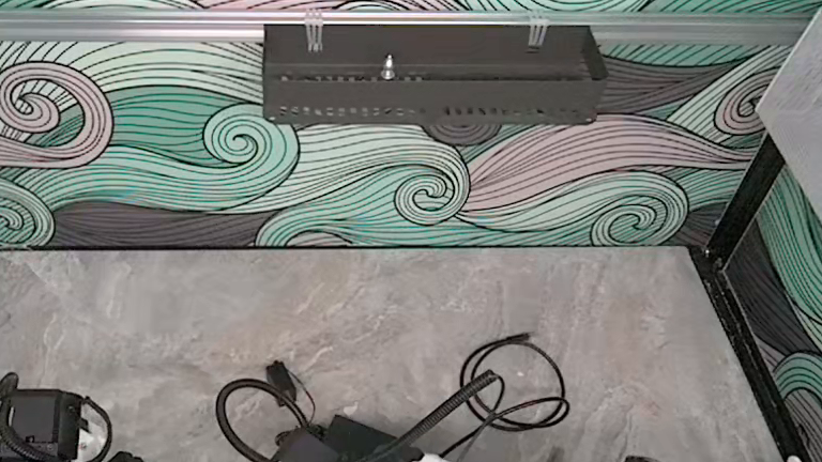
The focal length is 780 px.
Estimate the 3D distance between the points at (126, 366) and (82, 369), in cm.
6.0
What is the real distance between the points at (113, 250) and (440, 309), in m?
0.53
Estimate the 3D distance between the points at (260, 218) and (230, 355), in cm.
25.0
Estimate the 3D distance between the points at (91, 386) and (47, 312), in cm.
16.4
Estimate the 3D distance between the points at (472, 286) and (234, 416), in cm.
42.9
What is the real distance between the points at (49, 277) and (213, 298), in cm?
26.4
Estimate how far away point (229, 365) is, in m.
1.10
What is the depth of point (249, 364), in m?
1.10
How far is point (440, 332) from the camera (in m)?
1.15
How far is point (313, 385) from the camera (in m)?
1.08
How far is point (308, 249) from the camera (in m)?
1.27
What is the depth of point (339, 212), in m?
1.23
